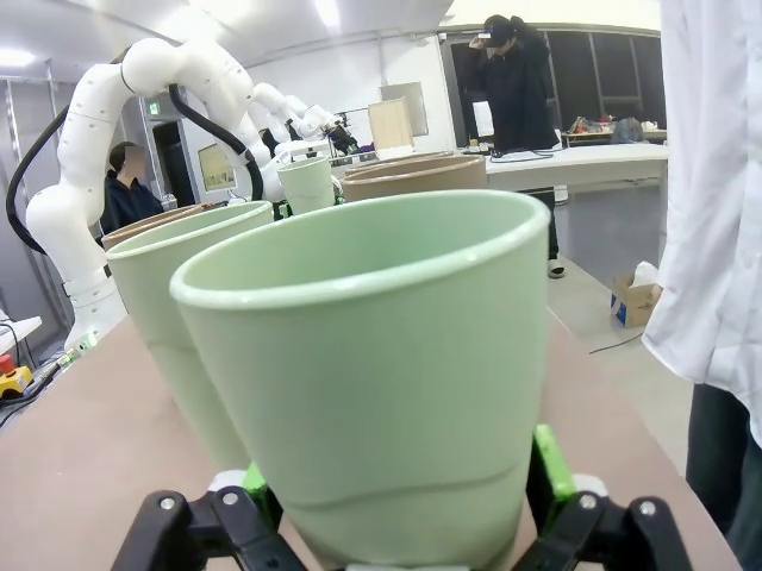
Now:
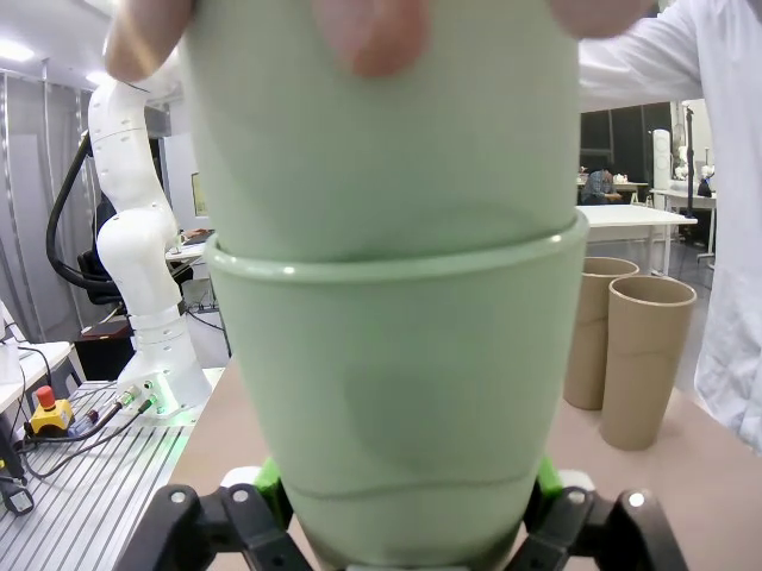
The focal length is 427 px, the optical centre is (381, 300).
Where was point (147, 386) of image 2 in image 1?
[81, 347]
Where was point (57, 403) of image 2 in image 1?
[18, 370]
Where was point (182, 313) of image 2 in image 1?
[109, 275]
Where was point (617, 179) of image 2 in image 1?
[646, 126]
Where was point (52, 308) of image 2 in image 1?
hidden
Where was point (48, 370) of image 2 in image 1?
[16, 342]
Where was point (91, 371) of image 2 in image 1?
hidden
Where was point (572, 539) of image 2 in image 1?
on the gripper
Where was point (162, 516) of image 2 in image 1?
on the gripper
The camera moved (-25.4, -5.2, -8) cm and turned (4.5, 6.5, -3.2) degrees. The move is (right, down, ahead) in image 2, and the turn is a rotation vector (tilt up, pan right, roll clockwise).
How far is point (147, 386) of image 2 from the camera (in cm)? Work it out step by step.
Same point in image 1: (81, 347)
Lens distortion: too large to triangulate
Depth ≈ 73.4 cm
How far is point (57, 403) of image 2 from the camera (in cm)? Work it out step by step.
Same point in image 1: (18, 370)
Lens distortion: too large to triangulate
Depth ≈ 69.9 cm
